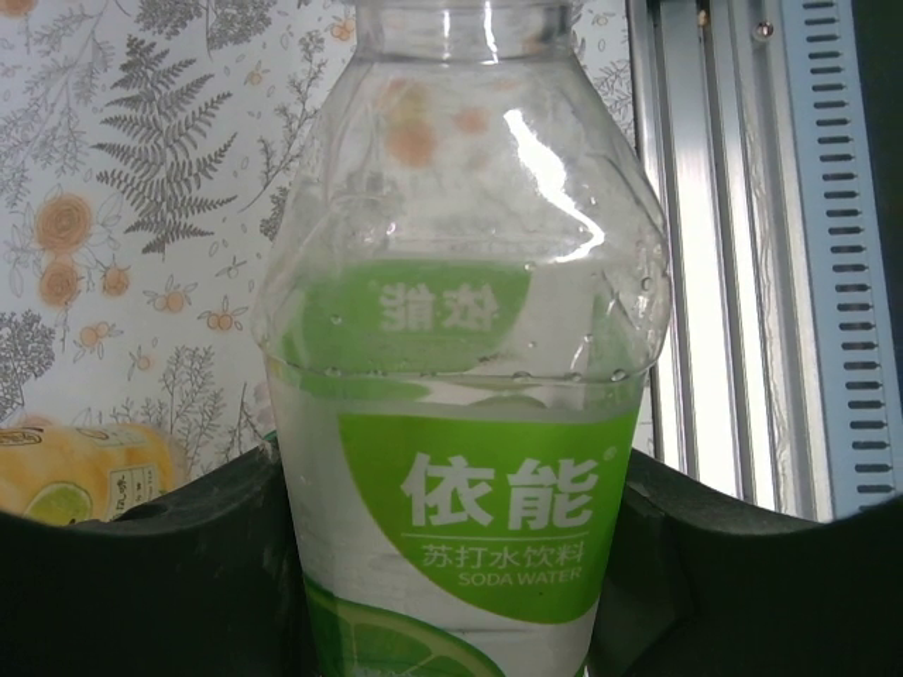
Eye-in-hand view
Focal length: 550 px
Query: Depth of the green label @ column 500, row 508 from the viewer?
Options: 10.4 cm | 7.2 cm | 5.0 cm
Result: 7.2 cm
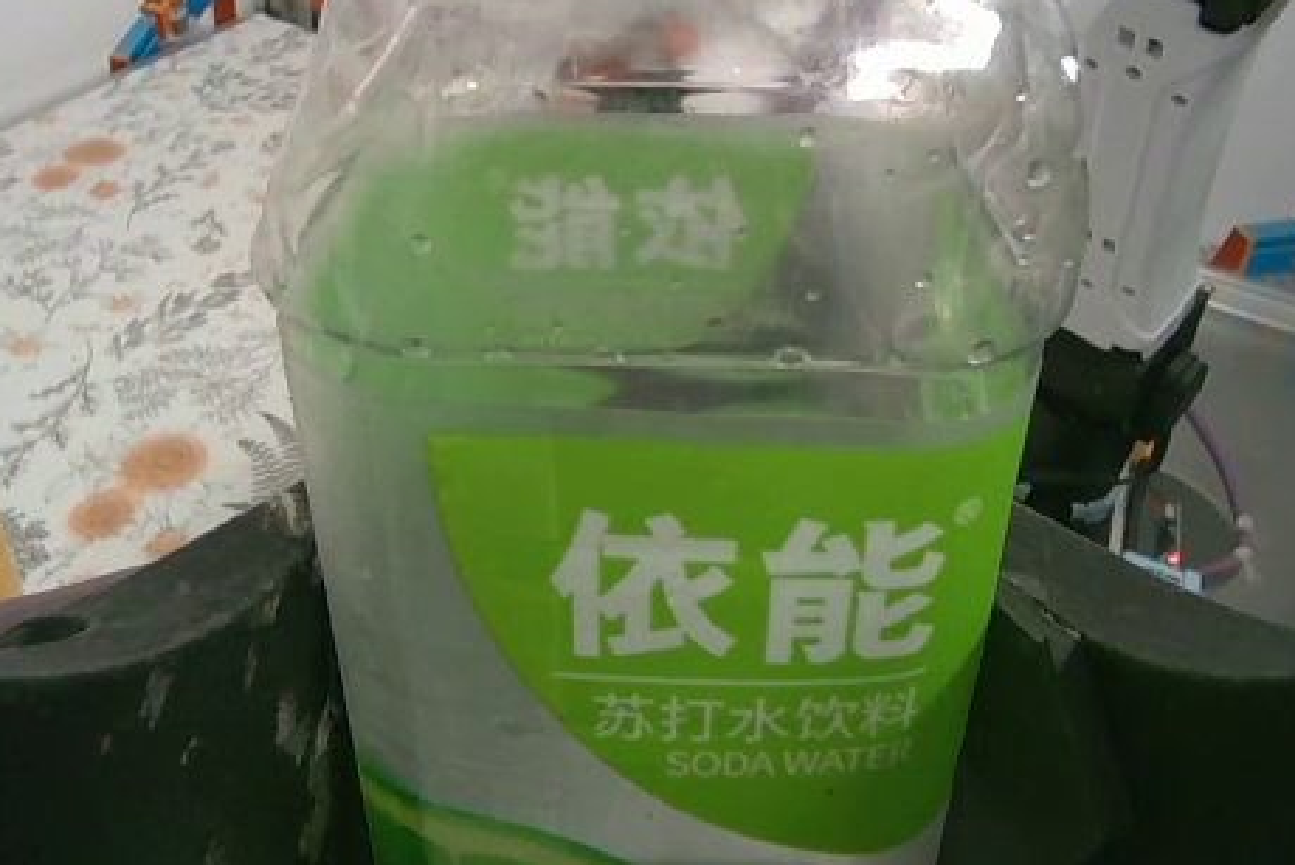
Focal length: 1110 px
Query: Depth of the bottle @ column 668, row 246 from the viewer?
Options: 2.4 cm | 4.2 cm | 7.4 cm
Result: 7.4 cm
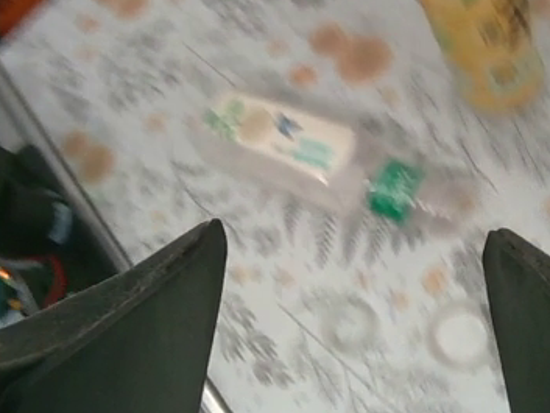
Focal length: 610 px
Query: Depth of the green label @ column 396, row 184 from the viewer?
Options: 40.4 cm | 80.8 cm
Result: 40.4 cm
